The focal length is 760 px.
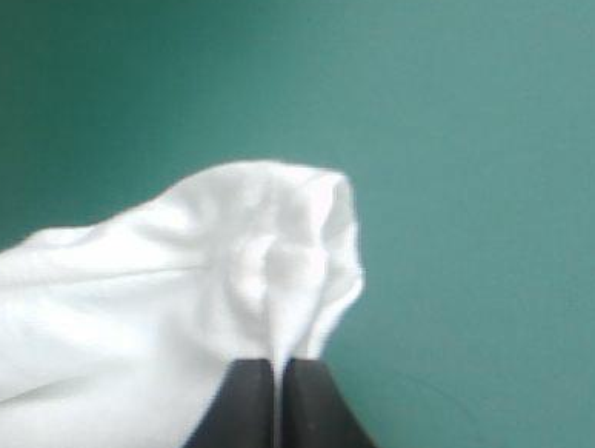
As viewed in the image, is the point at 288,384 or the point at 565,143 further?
the point at 565,143

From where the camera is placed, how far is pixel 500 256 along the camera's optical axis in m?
0.281

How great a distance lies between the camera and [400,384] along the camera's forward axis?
27.3 cm

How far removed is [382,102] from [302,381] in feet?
0.675

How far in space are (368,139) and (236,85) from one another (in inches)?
2.29

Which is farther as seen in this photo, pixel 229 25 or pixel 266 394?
pixel 229 25

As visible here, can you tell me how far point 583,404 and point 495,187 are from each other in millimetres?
82

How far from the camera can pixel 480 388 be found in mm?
270

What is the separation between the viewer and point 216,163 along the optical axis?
0.299 m

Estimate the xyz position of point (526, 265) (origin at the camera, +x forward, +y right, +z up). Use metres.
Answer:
(0.280, 0.083, -0.015)

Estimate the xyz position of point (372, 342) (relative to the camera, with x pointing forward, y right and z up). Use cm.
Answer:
(27.7, 2.7, -4.3)

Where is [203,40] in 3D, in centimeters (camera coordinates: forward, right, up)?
(31.2, -3.9, 7.6)

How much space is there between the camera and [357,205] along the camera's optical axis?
0.952ft

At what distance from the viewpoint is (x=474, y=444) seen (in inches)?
10.47

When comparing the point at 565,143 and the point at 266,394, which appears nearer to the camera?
the point at 266,394

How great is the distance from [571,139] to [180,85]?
15.3 centimetres

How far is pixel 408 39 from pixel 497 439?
155 millimetres

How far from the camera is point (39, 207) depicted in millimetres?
300

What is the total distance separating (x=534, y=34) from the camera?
0.300 metres

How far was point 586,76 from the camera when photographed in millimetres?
295

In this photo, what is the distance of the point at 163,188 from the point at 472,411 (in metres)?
0.142
